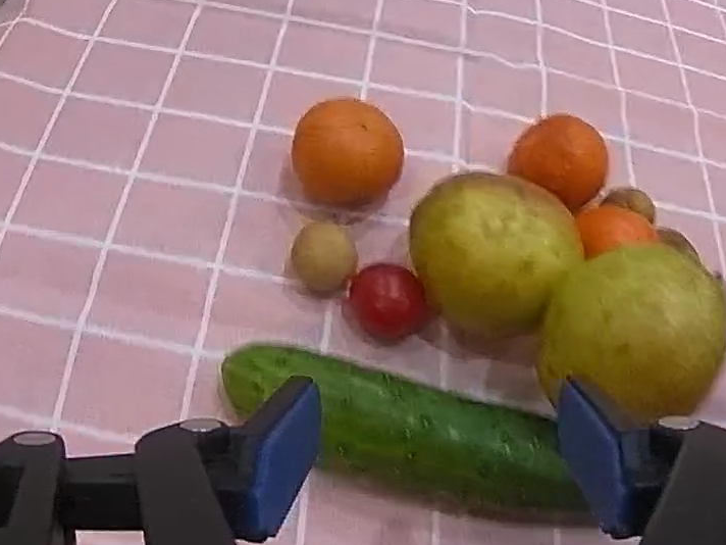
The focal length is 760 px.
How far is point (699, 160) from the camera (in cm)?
40.3
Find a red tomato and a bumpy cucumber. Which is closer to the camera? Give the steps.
Red tomato: pixel (386, 301), depth ≈ 28.3 cm
Bumpy cucumber: pixel (404, 434), depth ≈ 24.0 cm
Comparison: 24.0 < 28.3
Answer: bumpy cucumber
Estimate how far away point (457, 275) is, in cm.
27.1
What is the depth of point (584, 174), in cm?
32.8
